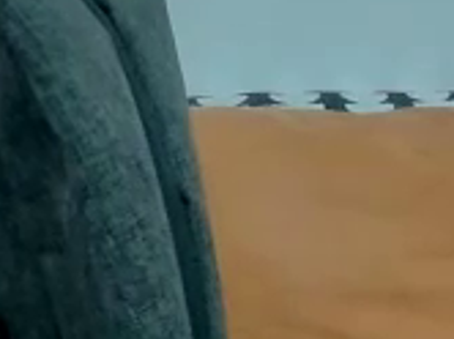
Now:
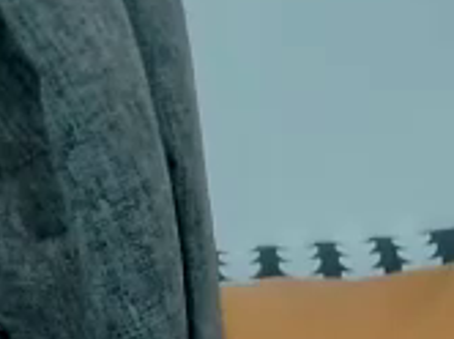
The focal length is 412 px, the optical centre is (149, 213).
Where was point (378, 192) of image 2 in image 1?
[389, 46]
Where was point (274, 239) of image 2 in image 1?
[270, 87]
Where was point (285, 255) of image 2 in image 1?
[281, 99]
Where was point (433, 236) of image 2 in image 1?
[453, 95]
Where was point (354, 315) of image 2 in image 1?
[382, 136]
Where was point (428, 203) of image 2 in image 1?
[442, 61]
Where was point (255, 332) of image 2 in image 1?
[253, 148]
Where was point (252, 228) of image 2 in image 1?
[241, 72]
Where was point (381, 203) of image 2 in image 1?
[393, 54]
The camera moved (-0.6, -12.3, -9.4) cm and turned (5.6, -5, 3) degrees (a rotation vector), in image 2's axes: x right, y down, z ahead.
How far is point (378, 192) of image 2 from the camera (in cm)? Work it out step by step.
In image 1: (389, 46)
Lens distortion: too large to triangulate
Estimated depth ≈ 44.2 cm
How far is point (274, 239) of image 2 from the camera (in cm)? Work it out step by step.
In image 1: (270, 87)
Lens distortion: too large to triangulate
Estimated depth ≈ 48.2 cm
